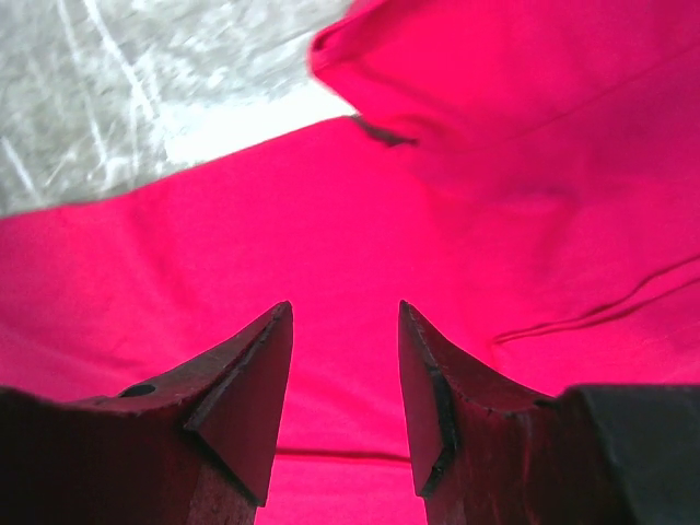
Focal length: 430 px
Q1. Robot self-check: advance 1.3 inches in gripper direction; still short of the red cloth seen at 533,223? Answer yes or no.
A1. yes

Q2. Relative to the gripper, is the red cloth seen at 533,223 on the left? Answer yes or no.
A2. no

